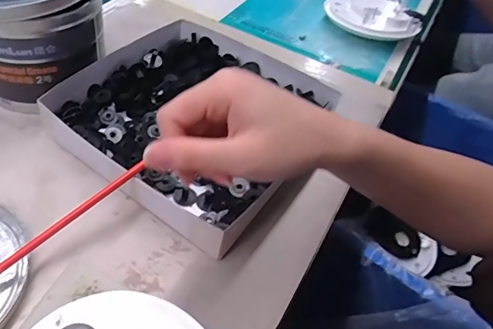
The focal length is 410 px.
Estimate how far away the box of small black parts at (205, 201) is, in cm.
39.1
